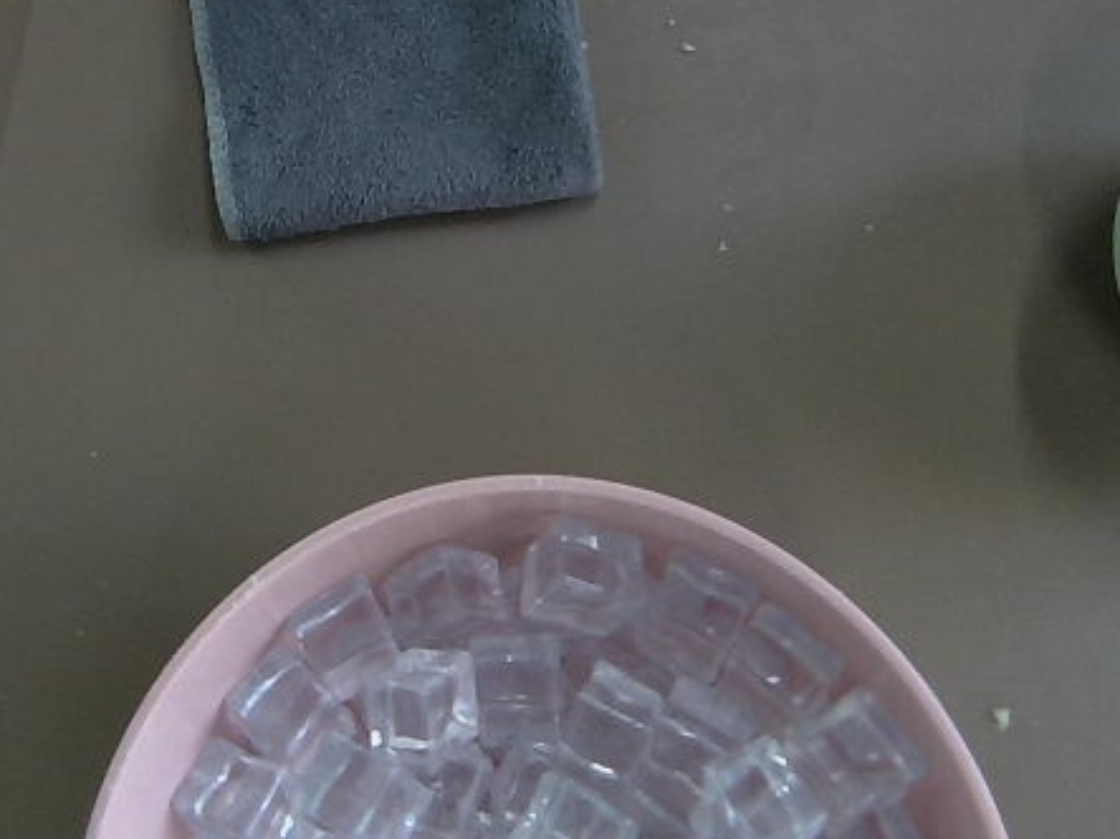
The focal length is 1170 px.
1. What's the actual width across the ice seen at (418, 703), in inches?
Just about 1.1 in.
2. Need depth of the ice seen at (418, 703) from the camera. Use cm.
Depth: 29.0 cm.
